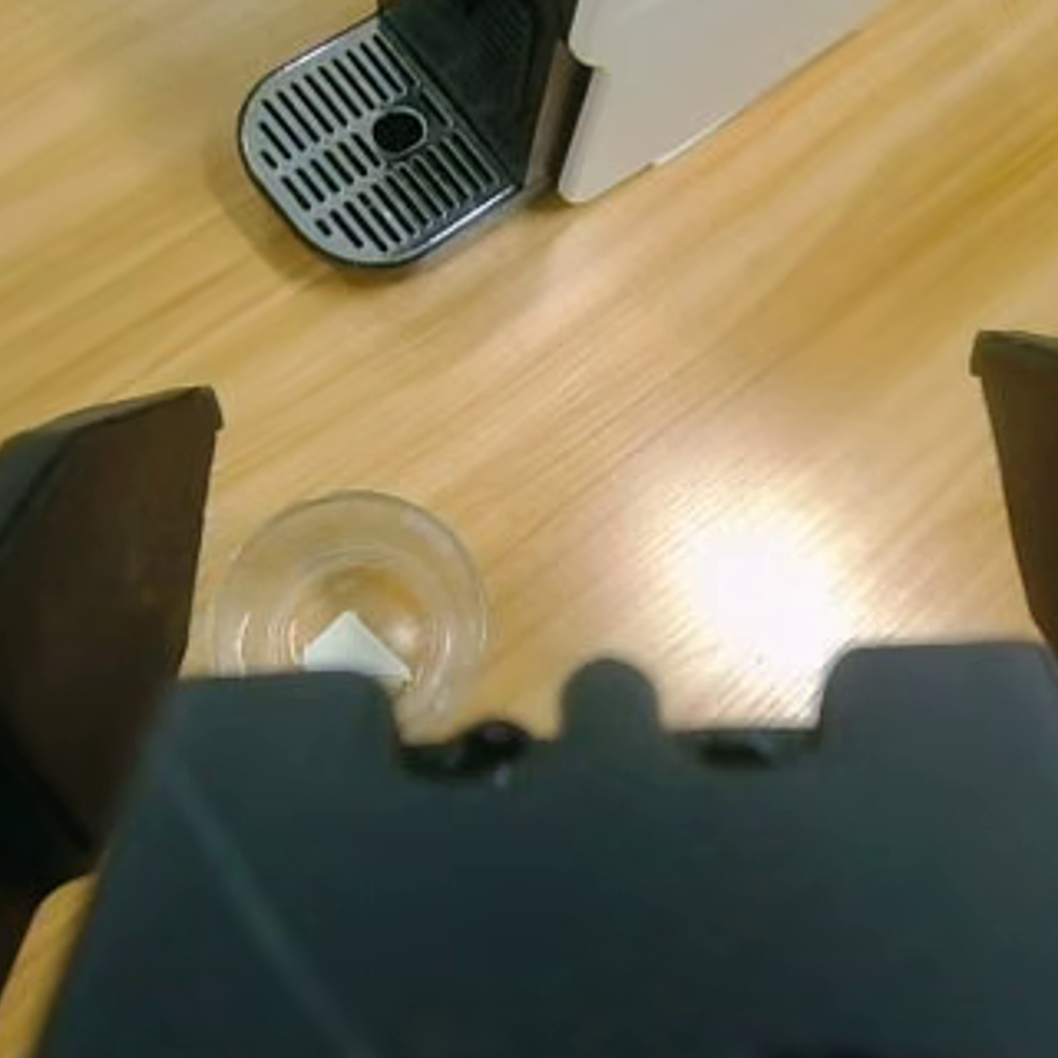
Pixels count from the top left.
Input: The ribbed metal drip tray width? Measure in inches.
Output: 3.2 inches
